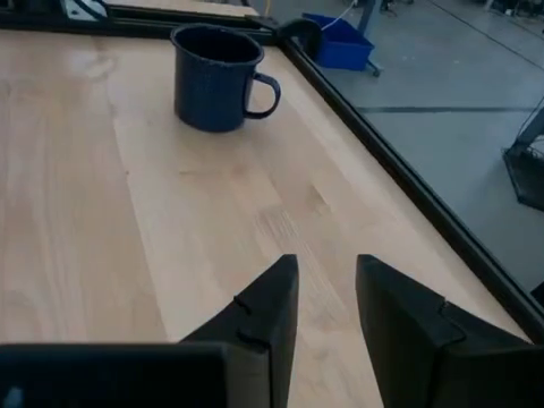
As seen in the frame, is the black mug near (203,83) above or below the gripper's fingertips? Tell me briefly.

The black mug near (203,83) appears above the gripper's fingertips in the frame.

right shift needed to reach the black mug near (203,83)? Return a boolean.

False

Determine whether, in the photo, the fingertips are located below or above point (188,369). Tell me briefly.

The fingertips appear above point (188,369) in the photo.

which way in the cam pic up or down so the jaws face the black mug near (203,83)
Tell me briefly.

Up, toward the black mug near (203,83).

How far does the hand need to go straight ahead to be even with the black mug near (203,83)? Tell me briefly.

The black mug near (203,83): 0.307m.

